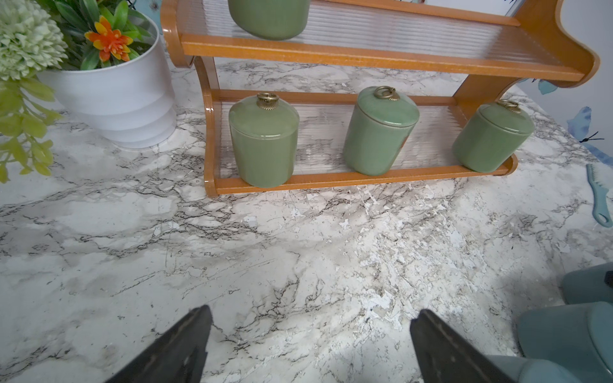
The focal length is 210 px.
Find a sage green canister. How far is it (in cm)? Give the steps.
Location: (499, 128)
Opposite edges: (472, 116), (510, 154)
Span in the image = √((510 − 472)² + (154 − 116)²) = 54 px
Real span ≈ 7.5 cm
Depth = focal length × real span / span in the image = 210 × 7.5 / 54 = 29.2 cm
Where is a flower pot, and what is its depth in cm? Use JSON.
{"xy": [120, 99], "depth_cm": 22.8}
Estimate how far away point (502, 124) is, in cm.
28.8
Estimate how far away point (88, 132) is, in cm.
30.1
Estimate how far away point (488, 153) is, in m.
0.31
